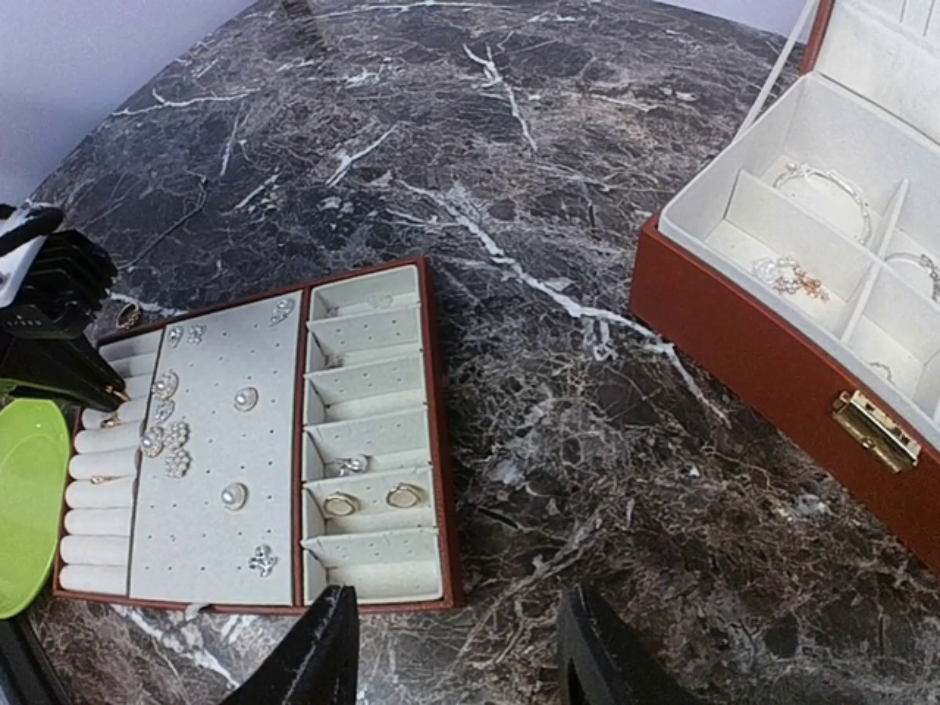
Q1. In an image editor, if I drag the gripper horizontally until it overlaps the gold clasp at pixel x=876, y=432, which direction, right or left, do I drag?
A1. right

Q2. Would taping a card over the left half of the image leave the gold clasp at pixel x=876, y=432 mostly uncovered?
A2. yes

